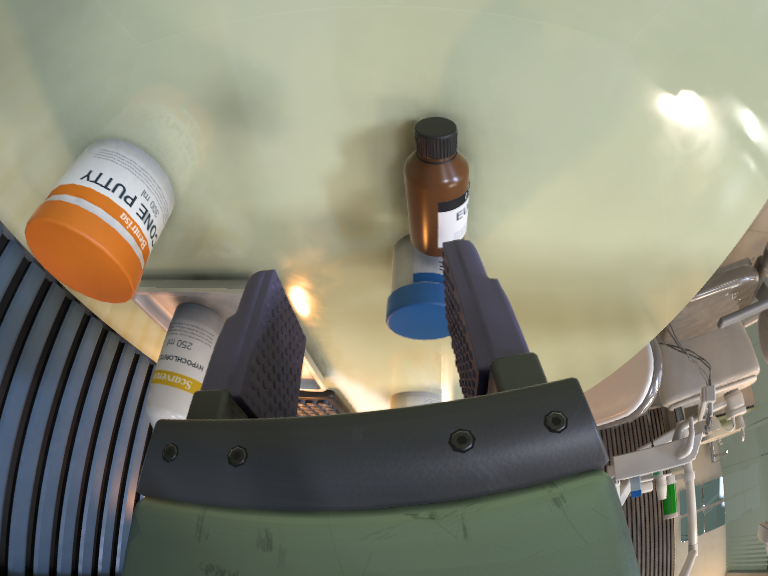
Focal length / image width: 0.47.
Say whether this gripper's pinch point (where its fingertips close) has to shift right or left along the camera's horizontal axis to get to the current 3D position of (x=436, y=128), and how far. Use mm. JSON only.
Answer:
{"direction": "right", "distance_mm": 29}

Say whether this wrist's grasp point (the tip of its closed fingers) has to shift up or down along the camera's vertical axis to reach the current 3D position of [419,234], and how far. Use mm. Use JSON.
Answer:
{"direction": "up", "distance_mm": 31}

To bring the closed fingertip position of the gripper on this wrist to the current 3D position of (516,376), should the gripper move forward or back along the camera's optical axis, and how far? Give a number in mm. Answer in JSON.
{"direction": "back", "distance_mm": 59}

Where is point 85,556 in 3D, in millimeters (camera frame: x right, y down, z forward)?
(-409, 368, 269)

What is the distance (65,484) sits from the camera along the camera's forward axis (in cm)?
28.4

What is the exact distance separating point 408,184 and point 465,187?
2.7 cm

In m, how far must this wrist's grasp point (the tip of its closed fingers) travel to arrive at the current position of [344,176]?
0.091

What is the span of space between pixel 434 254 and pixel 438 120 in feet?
0.243

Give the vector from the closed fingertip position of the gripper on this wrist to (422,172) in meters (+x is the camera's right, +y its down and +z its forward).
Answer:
(0.024, -0.055, 0.025)

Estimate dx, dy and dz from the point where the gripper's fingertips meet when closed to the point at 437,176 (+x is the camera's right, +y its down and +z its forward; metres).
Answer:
(0.030, -0.053, 0.023)

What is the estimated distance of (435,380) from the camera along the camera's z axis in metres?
0.461

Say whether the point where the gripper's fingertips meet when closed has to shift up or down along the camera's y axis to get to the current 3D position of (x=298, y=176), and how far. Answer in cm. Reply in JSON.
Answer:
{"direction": "up", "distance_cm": 6.6}

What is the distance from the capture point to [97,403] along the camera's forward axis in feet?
1.218

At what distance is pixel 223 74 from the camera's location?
0.138 metres

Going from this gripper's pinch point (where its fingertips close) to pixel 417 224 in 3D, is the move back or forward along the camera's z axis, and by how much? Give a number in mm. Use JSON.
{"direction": "forward", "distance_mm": 52}

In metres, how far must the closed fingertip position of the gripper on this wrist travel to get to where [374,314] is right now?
0.190

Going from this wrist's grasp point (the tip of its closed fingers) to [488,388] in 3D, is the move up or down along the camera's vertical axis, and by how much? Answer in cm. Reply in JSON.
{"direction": "down", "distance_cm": 2.1}

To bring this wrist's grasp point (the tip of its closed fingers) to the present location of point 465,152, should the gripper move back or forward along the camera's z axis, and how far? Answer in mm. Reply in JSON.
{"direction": "forward", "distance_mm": 43}

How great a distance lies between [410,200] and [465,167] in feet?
0.105

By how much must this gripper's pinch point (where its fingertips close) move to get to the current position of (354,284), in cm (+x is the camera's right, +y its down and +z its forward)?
(-1.7, -0.6, 15.1)
